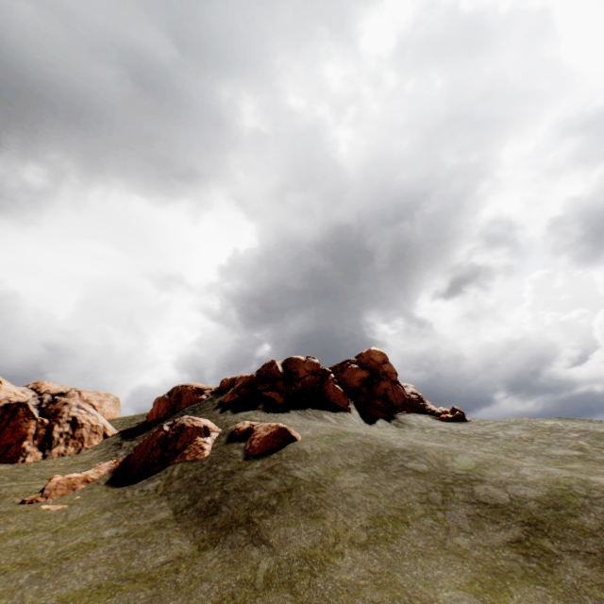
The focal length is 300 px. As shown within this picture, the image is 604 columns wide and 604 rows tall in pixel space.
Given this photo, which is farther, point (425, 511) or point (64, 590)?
point (425, 511)

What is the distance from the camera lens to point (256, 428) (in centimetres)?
1866

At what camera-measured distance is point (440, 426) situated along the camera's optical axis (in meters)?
27.9

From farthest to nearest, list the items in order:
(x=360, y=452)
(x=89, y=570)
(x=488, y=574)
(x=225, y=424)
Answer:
(x=225, y=424), (x=360, y=452), (x=89, y=570), (x=488, y=574)

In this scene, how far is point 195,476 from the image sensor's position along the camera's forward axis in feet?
50.8

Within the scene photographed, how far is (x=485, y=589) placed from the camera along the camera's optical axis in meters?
8.12

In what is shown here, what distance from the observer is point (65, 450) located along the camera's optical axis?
25.8m

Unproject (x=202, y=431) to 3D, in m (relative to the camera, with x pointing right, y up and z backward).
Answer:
(-6.63, -8.65, -20.12)

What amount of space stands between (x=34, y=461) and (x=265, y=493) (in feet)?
74.2

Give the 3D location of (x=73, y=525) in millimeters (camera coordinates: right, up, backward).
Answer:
(-9792, -9550, -12922)

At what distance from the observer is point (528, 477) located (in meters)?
13.3

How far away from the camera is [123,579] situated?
30.1 ft

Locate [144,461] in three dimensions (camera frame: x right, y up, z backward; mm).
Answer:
(-9406, -9576, -18078)

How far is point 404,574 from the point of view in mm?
8594

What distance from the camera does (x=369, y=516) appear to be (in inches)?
438

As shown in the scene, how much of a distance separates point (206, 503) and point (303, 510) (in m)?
4.37

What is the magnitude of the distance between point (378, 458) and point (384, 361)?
2060 cm

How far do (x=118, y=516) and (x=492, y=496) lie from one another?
15799mm

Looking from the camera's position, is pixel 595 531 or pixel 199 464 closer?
pixel 595 531

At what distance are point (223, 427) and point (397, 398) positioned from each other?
2088 centimetres

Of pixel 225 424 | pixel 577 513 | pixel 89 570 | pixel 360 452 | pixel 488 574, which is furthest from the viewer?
pixel 225 424

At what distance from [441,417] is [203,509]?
2635 cm
